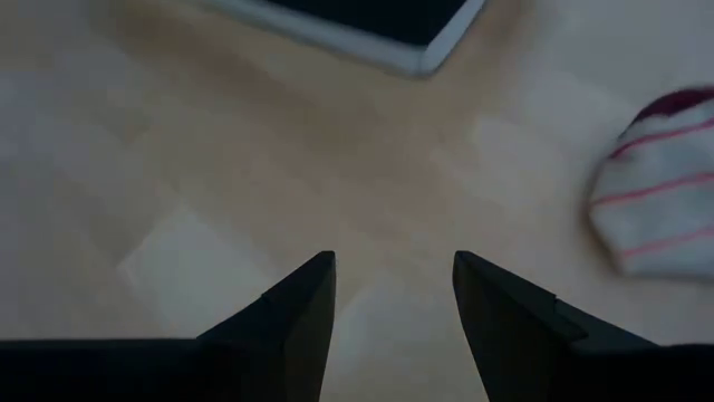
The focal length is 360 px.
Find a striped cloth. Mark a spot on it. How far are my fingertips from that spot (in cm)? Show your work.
Where the fingertips would meet: pixel (395, 265), depth ≈ 10.9 cm
Striped cloth: pixel (653, 190), depth ≈ 15.0 cm
Forward = object depth - fingertip depth = 15.0 - 10.9 = 4.1 cm
Right of the fingertips ≈ 11.2 cm
Down from the fingertips ≈ -2.4 cm
Total distance = sqrt(forward^2 + right^2 + down^2) = sqrt(4.1^2 + 11.2^2 + (-2.4)^2) = 12.2 cm
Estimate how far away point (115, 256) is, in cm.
17.7
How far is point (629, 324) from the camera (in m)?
0.135
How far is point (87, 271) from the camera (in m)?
0.176
